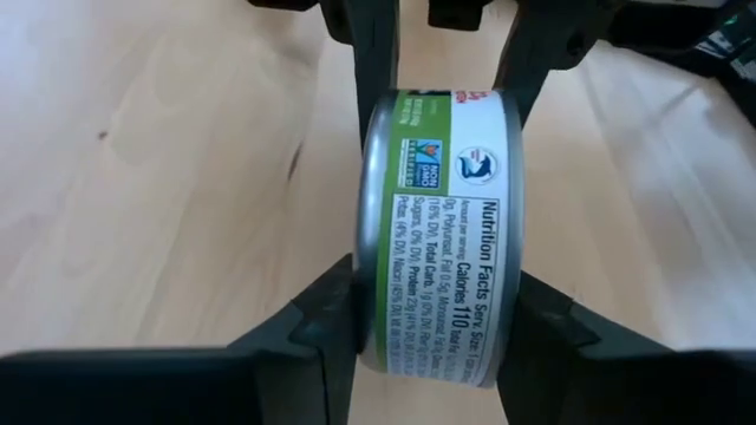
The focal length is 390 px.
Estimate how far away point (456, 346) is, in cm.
8.3
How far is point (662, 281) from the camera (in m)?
0.246
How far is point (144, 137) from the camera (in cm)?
18.3
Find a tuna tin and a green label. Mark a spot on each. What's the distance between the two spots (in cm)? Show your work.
Tuna tin: at (440, 218), depth ≈ 8.0 cm
Green label: at (421, 119), depth ≈ 9.0 cm
Gap across the image ≈ 2.3 cm
Depth gap = 9.0 - 8.0 = 1.0 cm
Total distance = √(gap across the image² + depth gap²) = √(2.3² + 1.0²) = 2.5 cm
